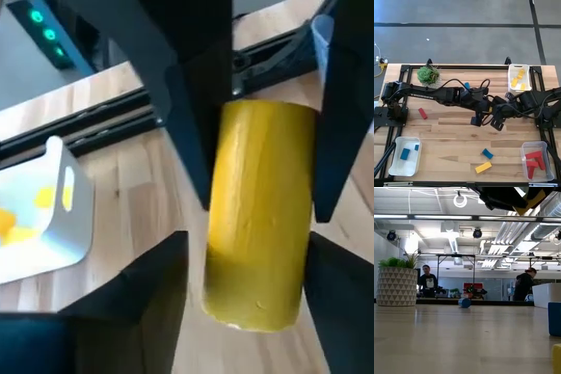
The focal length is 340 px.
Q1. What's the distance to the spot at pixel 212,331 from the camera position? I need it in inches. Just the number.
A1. 12.1

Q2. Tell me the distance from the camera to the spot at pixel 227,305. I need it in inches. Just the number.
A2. 3.6

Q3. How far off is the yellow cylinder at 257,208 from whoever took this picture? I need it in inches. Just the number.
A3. 3.4

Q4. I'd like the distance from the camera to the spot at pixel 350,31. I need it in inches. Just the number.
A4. 2.5

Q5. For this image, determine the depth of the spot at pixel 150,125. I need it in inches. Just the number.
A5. 19.0

